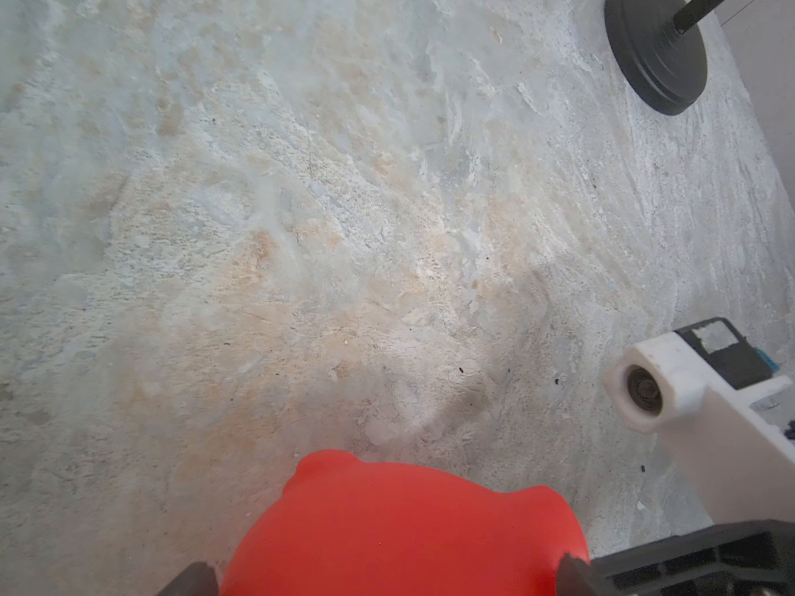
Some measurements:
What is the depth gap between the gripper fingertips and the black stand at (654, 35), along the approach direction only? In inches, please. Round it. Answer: about 13 inches
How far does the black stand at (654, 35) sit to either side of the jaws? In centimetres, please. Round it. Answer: 22 centimetres to the right
